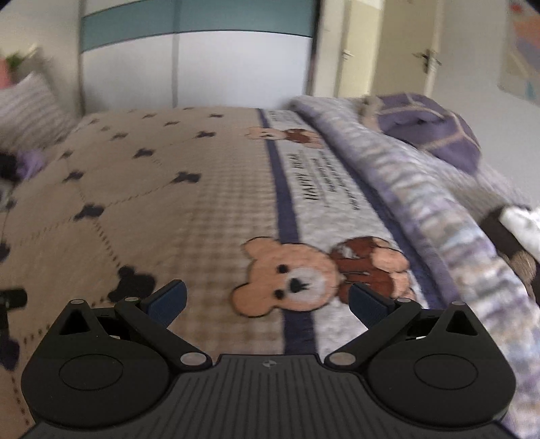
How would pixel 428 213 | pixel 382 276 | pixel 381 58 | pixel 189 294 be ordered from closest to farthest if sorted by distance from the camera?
pixel 189 294 < pixel 382 276 < pixel 428 213 < pixel 381 58

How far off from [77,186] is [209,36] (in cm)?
138.4

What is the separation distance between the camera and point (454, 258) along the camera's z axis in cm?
26.6

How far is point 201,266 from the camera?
298mm

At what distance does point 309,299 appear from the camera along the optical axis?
268mm

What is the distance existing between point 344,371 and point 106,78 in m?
2.04

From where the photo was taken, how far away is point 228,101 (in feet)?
5.02

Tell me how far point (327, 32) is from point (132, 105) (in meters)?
2.70

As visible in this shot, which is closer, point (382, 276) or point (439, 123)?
point (382, 276)

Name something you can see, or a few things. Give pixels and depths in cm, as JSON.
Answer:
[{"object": "rumpled purple blanket", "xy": [430, 126], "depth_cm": 52.5}]

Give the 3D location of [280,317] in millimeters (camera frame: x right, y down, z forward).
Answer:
(12, 93, 249)

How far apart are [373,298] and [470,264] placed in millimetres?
253

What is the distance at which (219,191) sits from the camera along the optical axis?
1.469ft

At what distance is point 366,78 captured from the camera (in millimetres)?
2455

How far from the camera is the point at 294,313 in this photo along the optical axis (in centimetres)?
25.3

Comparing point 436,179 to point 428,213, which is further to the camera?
point 436,179

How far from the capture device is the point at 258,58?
1.37 meters

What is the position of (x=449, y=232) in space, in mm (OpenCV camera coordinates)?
(258, 9, 295)
